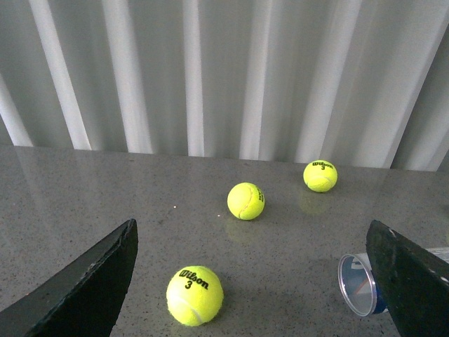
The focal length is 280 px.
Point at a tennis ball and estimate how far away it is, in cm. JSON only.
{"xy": [193, 291], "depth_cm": 31.4}
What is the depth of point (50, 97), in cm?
66.6
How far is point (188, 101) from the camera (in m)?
0.64
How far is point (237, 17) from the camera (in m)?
0.55
